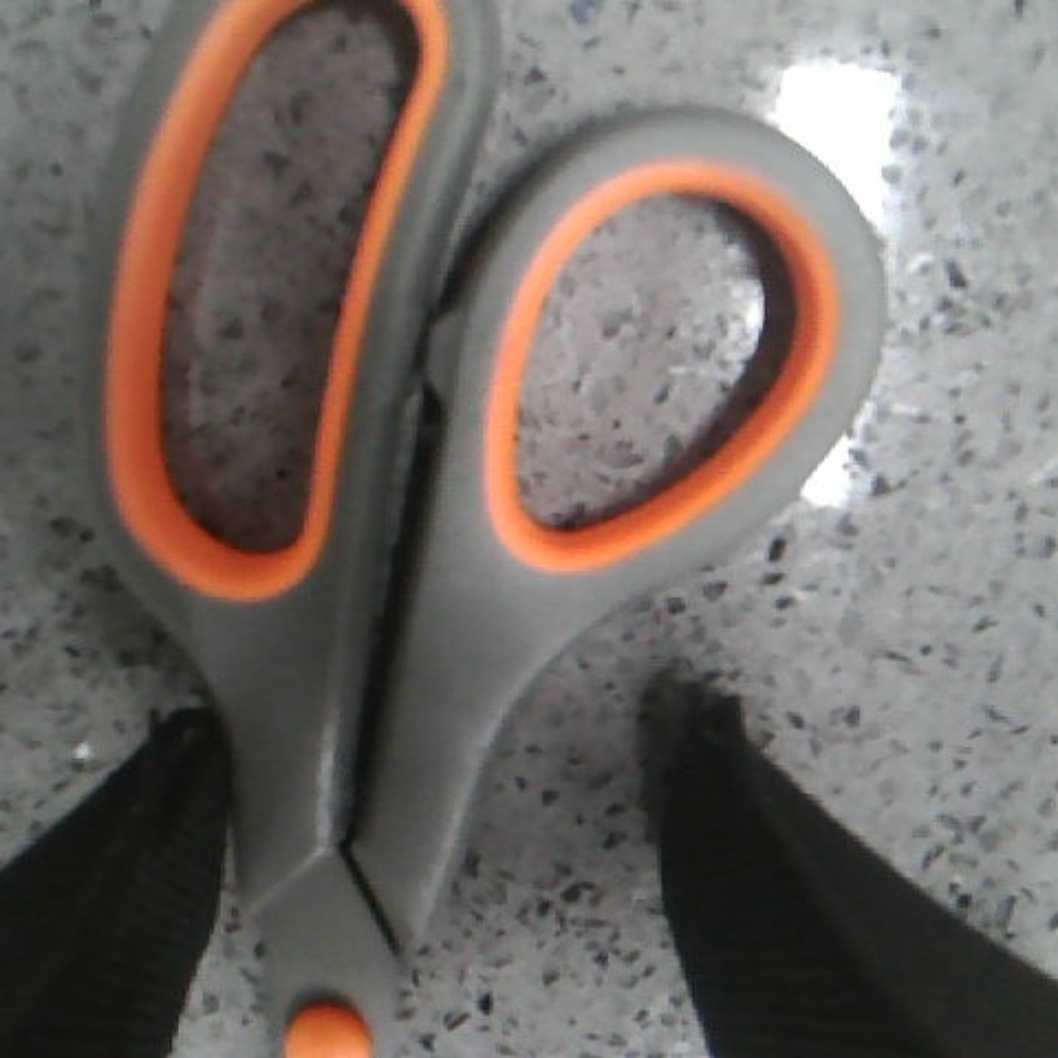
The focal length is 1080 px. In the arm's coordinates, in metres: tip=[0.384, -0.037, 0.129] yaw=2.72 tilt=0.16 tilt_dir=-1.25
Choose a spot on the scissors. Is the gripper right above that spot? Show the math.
Scissors: pixel (369, 651)
Going straight down, the gripper lands at: (455, 775)
Offset right in the image ≈ -0.010 m
Offset up in the image ≈ 0.014 m
Image right, in the arm's axes = (cos(yaw), sin(yaw)) = (cos(2.72), sin(2.72)) = (-0.912, 0.409)
Image up, in the arm's axes = (-sin(yaw), cos(yaw)) = (-0.409, -0.912)
Move = offset right × image right + offset up × image up = -0.010 × (-0.912, 0.409) + 0.014 × (-0.409, -0.912) = (0.003, -0.017) m
Target = tip + move = (0.384, -0.037) + (0.003, -0.017) = (0.387, -0.054) m
Length of the move = √(0.003² + (-0.017)²) = 0.017 m
Lined up (within 0.02 m)? 0.017 < 0.02, so yes
